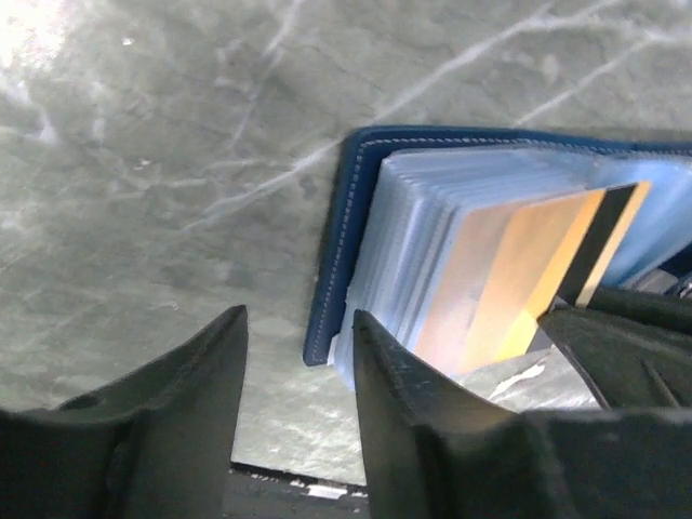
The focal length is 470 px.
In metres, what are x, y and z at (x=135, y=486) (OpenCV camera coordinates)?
(-0.026, 0.028, 0.055)

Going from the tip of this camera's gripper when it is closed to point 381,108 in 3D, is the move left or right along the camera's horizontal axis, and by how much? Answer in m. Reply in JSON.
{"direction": "right", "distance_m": 0.025}

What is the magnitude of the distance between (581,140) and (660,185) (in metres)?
0.03

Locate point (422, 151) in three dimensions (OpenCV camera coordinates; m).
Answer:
(0.023, -0.032, 0.142)

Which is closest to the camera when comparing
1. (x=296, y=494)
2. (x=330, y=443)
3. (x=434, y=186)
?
(x=434, y=186)

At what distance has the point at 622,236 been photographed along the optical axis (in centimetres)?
17.3

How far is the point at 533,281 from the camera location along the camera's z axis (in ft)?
0.55

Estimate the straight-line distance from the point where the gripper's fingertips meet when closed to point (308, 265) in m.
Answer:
0.02

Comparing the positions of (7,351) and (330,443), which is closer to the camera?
(7,351)

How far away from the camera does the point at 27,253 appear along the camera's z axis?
0.425 feet

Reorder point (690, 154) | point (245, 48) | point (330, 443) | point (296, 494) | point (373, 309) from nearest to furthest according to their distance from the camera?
point (245, 48), point (373, 309), point (690, 154), point (330, 443), point (296, 494)

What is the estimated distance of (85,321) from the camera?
5.96 inches

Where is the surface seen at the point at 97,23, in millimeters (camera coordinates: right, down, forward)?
(-55, -52, 100)

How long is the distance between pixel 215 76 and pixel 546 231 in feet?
0.36

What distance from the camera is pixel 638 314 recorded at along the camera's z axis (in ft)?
0.59

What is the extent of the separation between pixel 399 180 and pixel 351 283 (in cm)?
4.7

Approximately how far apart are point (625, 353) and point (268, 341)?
13.2 centimetres

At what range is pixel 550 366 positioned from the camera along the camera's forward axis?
0.26m

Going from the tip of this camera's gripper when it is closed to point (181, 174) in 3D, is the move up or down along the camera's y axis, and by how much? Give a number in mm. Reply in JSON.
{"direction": "up", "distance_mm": 42}

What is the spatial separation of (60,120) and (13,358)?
0.09 metres

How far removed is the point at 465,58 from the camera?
0.13 m

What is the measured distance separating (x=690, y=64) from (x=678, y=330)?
0.09 meters

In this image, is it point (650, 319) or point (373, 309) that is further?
point (650, 319)

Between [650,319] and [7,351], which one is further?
[650,319]

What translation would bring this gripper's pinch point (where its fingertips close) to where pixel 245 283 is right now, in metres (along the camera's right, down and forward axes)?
(-0.020, -0.010, 0.012)

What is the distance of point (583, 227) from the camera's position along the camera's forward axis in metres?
0.16

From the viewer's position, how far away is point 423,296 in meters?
0.15
